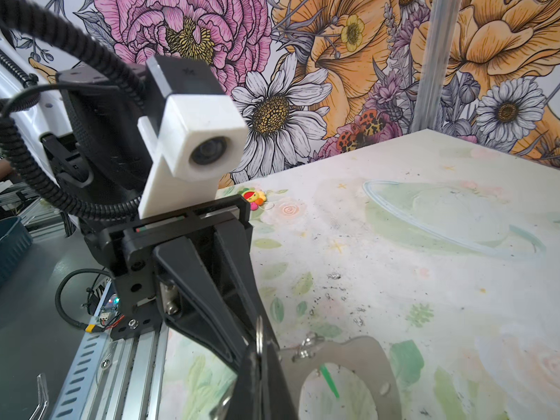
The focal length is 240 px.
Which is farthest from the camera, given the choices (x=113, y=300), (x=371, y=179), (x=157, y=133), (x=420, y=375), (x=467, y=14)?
(x=467, y=14)

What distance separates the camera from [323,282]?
341mm

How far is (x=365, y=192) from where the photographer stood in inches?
20.15

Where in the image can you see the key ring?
(309, 341)

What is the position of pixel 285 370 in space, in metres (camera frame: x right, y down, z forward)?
(0.003, 0.083, 0.128)

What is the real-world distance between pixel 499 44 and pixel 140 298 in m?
0.783

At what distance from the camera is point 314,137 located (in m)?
0.697

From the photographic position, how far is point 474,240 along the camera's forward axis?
0.370 metres

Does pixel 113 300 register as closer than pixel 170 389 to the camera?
No

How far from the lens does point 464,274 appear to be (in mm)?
324

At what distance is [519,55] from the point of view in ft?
1.726

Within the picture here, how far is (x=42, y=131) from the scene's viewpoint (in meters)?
0.216

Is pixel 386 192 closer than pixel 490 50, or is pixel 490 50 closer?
pixel 386 192

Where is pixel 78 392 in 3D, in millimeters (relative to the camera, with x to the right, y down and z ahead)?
(-245, 206, 256)

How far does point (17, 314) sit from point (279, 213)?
50.1 centimetres

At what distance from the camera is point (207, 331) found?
13.8 centimetres

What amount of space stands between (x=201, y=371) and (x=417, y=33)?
826mm

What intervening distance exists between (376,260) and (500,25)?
55.7 centimetres
